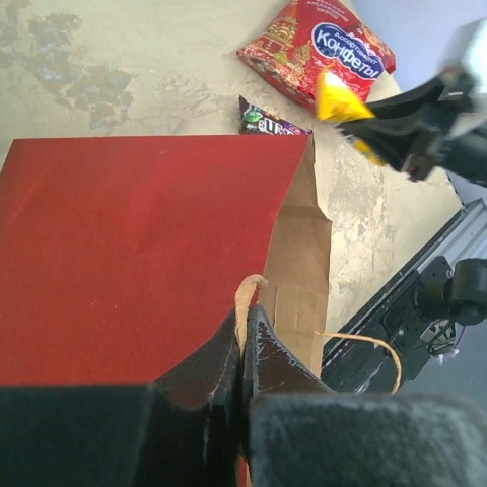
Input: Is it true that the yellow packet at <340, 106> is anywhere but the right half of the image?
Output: No.
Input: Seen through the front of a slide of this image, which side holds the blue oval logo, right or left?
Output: Right.
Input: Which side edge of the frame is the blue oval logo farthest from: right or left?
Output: Left.
